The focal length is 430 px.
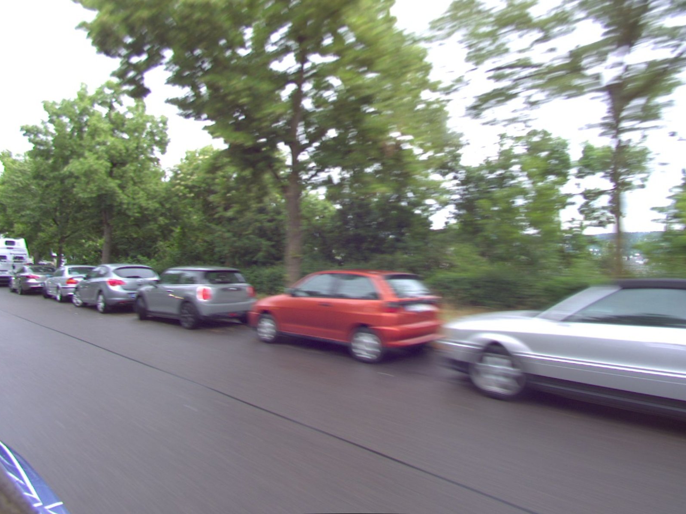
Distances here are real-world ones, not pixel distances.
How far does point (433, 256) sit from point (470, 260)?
216cm

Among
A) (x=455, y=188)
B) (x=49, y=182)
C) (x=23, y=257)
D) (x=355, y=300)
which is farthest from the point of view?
(x=23, y=257)

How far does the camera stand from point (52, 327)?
982cm

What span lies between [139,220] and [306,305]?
54.2 ft

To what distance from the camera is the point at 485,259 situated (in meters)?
13.1

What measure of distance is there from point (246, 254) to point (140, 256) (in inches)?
529

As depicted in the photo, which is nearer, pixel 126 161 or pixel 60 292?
pixel 60 292

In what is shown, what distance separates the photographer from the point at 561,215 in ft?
38.4

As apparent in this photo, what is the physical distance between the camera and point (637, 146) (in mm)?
15994

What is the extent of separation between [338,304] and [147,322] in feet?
20.8

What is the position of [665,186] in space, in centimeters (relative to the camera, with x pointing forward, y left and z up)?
(1519, -1178, 249)

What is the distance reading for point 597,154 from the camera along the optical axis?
54.4 feet

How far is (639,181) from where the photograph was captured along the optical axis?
17.6 meters

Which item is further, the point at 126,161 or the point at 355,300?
the point at 126,161

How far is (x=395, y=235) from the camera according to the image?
17126 mm

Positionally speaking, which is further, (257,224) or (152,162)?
(152,162)

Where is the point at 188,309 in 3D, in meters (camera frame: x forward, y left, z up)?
(9.72, 3.46, -1.15)

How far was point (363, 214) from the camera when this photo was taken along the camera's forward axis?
53.2ft

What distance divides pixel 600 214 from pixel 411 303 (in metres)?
16.5

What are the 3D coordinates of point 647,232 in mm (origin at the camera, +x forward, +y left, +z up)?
(16020, -11701, 911)

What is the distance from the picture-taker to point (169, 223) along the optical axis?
2140 cm

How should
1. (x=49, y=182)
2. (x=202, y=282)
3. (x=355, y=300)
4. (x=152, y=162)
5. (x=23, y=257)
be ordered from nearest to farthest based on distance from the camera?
1. (x=355, y=300)
2. (x=202, y=282)
3. (x=49, y=182)
4. (x=152, y=162)
5. (x=23, y=257)

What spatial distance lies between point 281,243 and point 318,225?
404 cm
